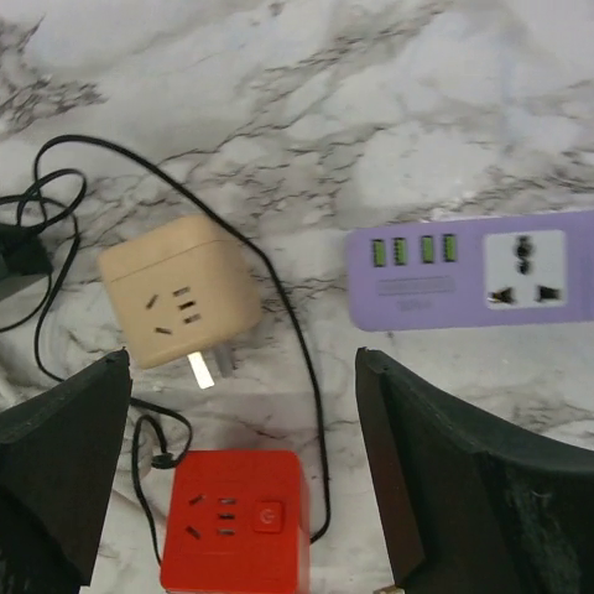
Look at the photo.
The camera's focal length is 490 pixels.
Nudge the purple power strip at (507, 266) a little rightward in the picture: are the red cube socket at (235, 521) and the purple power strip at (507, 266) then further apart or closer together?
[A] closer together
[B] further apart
B
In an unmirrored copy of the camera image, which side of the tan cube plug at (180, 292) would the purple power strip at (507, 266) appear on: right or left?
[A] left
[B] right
B
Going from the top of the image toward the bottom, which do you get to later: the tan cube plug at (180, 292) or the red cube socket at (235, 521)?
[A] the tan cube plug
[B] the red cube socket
B
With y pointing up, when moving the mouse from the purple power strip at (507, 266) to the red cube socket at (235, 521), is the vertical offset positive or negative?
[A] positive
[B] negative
B
